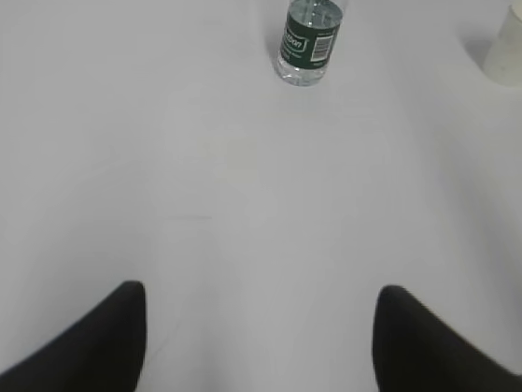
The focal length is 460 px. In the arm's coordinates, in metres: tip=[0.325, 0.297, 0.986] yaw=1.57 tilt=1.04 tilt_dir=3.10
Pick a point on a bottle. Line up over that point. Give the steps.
Bottle: at (312, 33)
Where the gripper would land: below the image
Error right in the image ≈ 0.063 m
Error up in the image ≈ 0.365 m
Image right, in the arm's axes = (cos(yaw), sin(yaw)) = (cos(1.57), sin(1.57)) = (0.001, 1.000)
Image up, in the arm's axes = (-sin(yaw), cos(yaw)) = (-1.000, 0.001)
Move = error right × image right + error up × image up = 0.063 × (0.001, 1.000) + 0.365 × (-1.000, 0.001) = (-0.365, 0.063) m
New position = tip + move = (0.325, 0.297) + (-0.365, 0.063) = (-0.040, 0.360) m
Distance to move = √((-0.365)² + 0.063²) = 0.370 m
Lined up before the move (within 0.02 m)? 0.370 ≥ 0.02, so no
